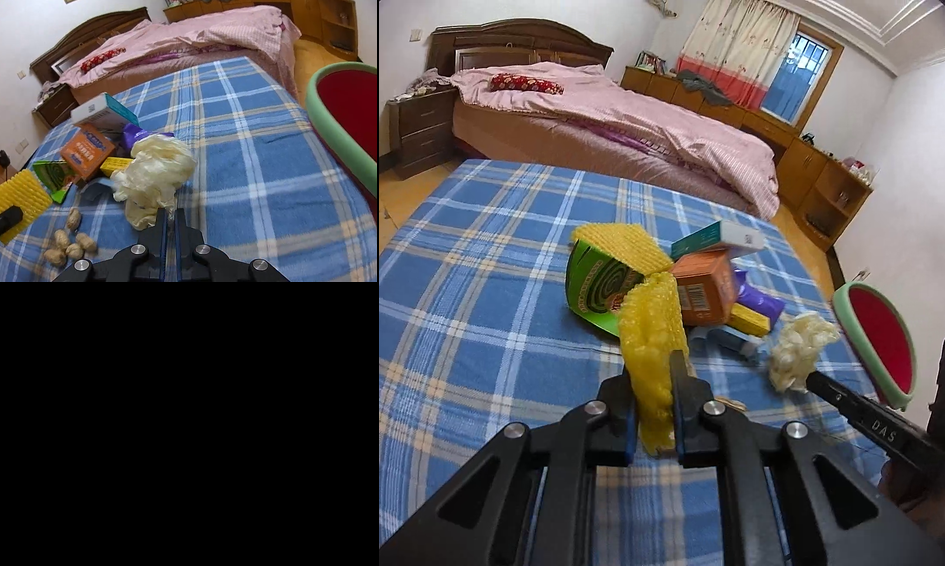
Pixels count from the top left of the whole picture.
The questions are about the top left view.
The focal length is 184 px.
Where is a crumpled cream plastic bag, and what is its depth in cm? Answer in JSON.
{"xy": [155, 167], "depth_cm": 12.6}
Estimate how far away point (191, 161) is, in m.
0.131
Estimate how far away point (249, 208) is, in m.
0.123
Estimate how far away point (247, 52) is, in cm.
56.9
